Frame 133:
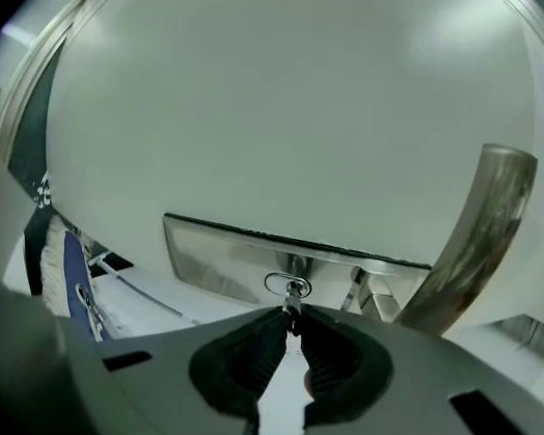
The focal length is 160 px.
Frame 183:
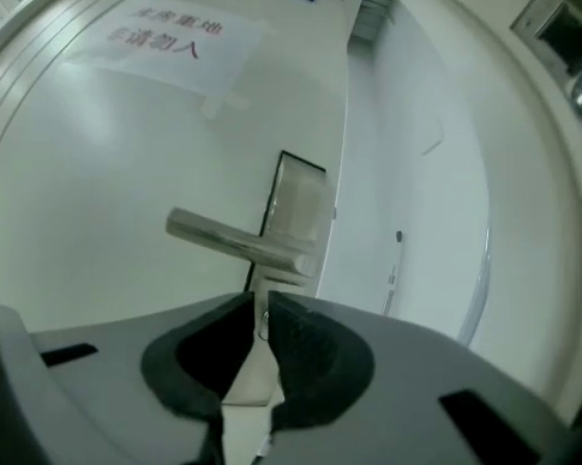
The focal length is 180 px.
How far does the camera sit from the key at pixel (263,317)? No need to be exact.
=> 8 inches
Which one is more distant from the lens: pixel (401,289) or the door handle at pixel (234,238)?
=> Pixel (401,289)
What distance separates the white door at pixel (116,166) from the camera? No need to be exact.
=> 5 inches
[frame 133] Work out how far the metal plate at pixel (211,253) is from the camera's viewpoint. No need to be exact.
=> 6 inches
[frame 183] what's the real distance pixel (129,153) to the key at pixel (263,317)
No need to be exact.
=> 10 inches
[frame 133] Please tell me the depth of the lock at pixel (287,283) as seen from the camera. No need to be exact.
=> 6 inches
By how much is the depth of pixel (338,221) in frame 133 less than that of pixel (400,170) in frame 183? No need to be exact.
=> 18 inches
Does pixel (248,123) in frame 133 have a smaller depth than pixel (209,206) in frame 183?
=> Yes
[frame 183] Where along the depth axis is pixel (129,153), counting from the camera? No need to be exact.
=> 6 inches
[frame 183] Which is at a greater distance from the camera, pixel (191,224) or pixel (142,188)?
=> Pixel (142,188)
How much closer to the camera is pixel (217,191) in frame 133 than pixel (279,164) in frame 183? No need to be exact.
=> 4 inches
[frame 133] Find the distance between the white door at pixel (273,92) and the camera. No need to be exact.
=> 4 inches
